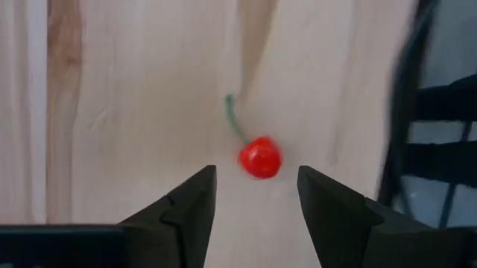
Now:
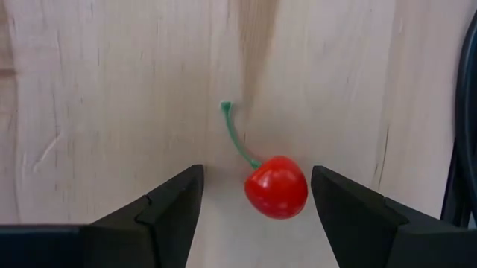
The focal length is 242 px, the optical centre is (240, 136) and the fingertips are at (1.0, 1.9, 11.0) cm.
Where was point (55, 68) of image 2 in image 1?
[109, 60]
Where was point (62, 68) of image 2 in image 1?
[114, 60]
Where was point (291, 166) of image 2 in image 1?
[272, 143]
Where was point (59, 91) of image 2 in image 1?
[110, 76]
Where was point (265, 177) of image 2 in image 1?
[254, 150]
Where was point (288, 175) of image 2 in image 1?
[270, 150]
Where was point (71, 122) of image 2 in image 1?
[116, 100]
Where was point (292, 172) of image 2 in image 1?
[273, 147]
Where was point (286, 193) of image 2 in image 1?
[267, 162]
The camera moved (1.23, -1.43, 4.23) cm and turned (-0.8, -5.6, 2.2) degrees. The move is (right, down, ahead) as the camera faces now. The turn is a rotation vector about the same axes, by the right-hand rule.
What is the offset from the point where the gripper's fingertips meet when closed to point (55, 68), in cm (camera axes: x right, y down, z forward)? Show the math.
In image 1: (109, 60)
Lens distortion: small
With the camera's turn undone = (109, 60) rotated by (0.8, 5.6, -2.2) degrees = (135, 64)
Parallax in x = 135 - 55 = 80 px
Pixels from centre = 135 - 240 = -105 px
Depth = (focal length · move right - pixels from centre · move ahead) / parallax = (242 · 1.23 - (-105) · 4.23) / 80 = (297.66 - (-444.15)) / 80 = 741.81 / 80 = 9.3 cm
Right of the camera = (x - centre x) · depth / focal length = (55 - 240) · 9.3 / 242 = -7.1 cm
Down from the camera = (y - centre y) · depth / focal length = (68 - 136) · 9.3 / 242 = -2.6 cm
Offset = (right, down, depth) - fingertips = (-7.1, -2.6, 9.3) - (1.0, 1.9, 11.0) = (-8.1, -4.5, -1.7) cm
Is that point where the fingertips would close? no
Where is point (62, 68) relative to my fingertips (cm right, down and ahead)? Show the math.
In image 1: (114, 60)
Lens distortion: small
With the camera's turn undone = (114, 60) rotated by (0.8, 5.6, -2.2) degrees = (140, 64)
Parallax in x = 140 - 62 = 78 px
Pixels from centre = 140 - 240 = -100 px
Depth = (focal length · move right - pixels from centre · move ahead) / parallax = (242 · 1.23 - (-100) · 4.23) / 78 = (297.66 - (-423)) / 78 = 720.66 / 78 = 9.2 cm
Right of the camera = (x - centre x) · depth / focal length = (62 - 240) · 9.2 / 242 = -6.8 cm
Down from the camera = (y - centre y) · depth / focal length = (68 - 136) · 9.2 / 242 = -2.6 cm
Offset = (right, down, depth) - fingertips = (-6.8, -2.6, 9.2) - (1.0, 1.9, 11.0) = (-7.8, -4.5, -1.8) cm
Is that point where the fingertips would close? no
